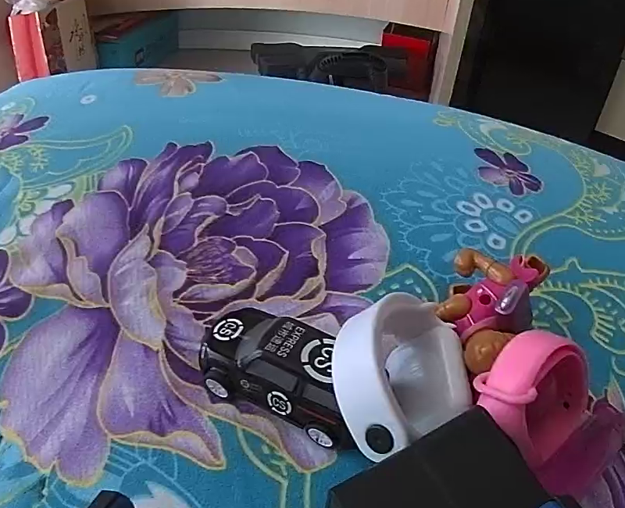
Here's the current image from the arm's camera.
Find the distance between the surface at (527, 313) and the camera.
From where the picture was taken, the surface at (527, 313) is about 0.182m away.
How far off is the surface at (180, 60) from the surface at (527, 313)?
Straight-line distance, the surface at (527, 313) to the surface at (180, 60): 1.589m.
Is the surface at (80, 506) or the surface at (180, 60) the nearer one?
Between the surface at (80, 506) and the surface at (180, 60), the one more in the foreground is the surface at (80, 506).
